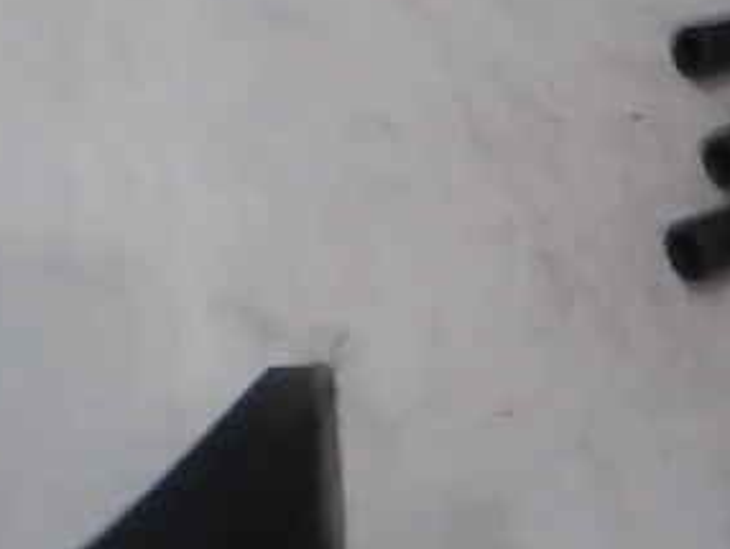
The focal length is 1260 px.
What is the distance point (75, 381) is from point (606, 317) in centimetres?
13.5

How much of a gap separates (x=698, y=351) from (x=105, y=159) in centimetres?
16.2

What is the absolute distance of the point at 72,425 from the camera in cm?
28.2

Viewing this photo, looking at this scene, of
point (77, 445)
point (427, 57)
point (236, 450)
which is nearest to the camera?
point (236, 450)

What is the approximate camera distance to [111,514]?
0.908ft

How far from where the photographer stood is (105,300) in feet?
0.974

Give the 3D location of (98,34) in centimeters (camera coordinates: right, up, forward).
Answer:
(-6.8, 6.1, 32.9)

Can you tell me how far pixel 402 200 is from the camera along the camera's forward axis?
33.3 cm

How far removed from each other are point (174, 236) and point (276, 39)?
0.069 m

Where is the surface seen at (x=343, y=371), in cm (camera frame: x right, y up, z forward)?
(-0.5, -2.3, 30.6)

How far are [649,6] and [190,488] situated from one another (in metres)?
0.335

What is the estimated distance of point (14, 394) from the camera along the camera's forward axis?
0.923ft

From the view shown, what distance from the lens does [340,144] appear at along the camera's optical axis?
1.101ft

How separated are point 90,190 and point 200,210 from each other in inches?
1.00

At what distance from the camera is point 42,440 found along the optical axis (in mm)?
279

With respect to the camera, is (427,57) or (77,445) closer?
(77,445)

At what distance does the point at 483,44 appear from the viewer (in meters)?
0.369

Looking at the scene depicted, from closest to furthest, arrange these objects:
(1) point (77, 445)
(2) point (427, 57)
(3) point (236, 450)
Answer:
1. (3) point (236, 450)
2. (1) point (77, 445)
3. (2) point (427, 57)

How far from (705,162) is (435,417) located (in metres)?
0.126

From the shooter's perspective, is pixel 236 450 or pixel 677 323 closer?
pixel 236 450

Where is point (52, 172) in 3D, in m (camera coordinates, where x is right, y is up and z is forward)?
(-0.072, 0.025, 0.307)

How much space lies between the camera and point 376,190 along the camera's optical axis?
33.2cm
